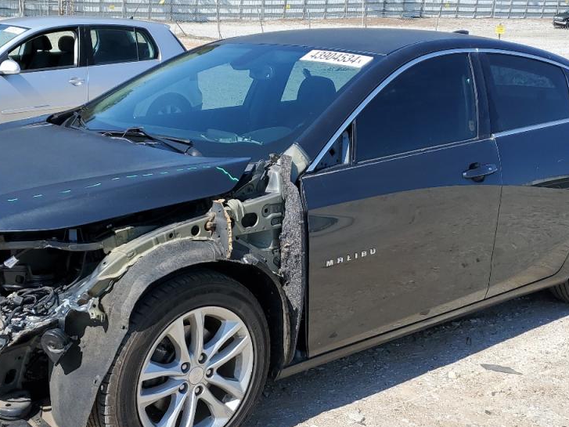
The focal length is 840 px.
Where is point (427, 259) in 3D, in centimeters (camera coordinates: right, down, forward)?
(70, 23, 417)

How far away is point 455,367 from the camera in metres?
4.62

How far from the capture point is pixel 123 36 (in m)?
10.4

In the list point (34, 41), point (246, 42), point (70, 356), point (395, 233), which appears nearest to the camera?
point (70, 356)

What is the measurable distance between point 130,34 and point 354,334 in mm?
7449

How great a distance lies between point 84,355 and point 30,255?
44 cm

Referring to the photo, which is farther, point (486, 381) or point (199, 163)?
point (486, 381)

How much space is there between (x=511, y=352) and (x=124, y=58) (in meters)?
6.89

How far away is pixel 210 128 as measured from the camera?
4.04m

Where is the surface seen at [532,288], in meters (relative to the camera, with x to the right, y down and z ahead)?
(1.45, 0.44, 5.03)

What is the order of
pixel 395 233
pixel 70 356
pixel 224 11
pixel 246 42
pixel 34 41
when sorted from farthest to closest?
1. pixel 224 11
2. pixel 34 41
3. pixel 246 42
4. pixel 395 233
5. pixel 70 356

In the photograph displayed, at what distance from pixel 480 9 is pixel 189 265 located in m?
55.6

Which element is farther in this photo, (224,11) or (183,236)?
(224,11)

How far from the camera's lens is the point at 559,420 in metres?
4.12

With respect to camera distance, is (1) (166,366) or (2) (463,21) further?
(2) (463,21)

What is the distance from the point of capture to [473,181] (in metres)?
4.33

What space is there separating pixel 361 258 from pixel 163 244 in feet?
3.41

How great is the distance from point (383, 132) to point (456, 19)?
52831 mm

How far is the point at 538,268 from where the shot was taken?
194 inches

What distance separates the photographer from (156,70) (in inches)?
196

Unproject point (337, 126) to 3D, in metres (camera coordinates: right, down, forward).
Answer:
(0.24, -0.39, 3.81)

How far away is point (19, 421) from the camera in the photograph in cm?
301

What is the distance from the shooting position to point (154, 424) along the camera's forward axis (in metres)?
3.30
